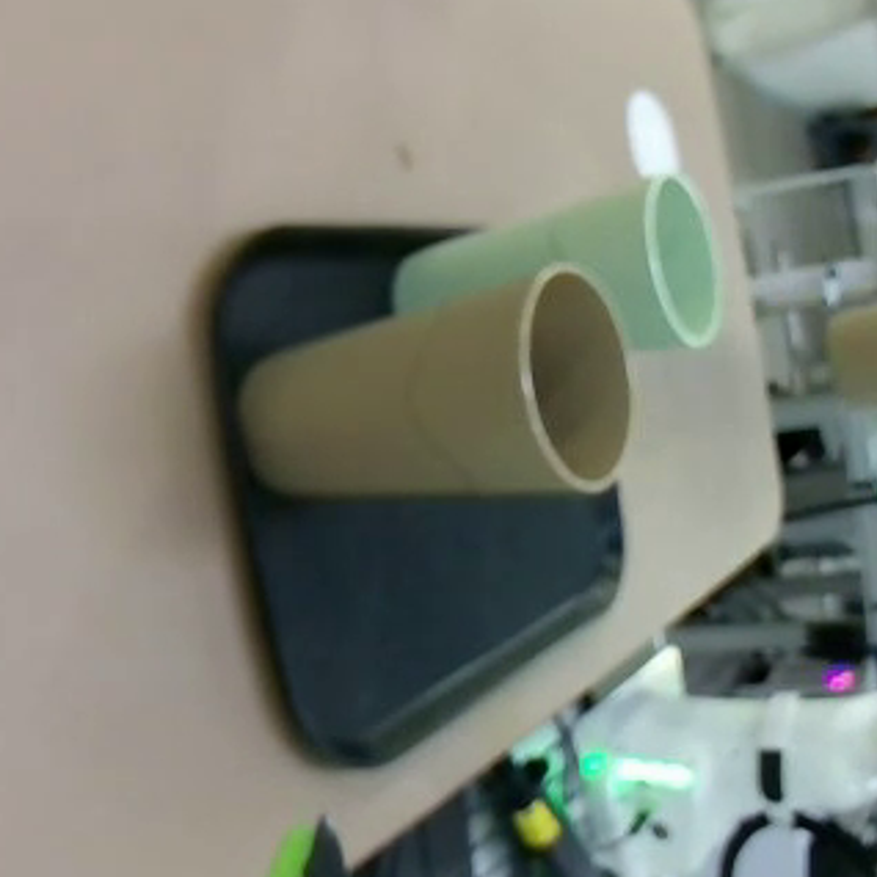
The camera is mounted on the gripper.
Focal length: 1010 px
Input: When the green cup seen at column 641, row 238 is pulled away from the taupe cup seen at column 495, row 390, which side of the green cup seen at column 641, row 238 goes last, right or left?
Output: left
Input: If a zoomed-in crop is centered on the taupe cup seen at column 495, row 390 and I want it on the green cup seen at column 641, row 238 instead, which way do I slide the crop, left or right?
Output: right
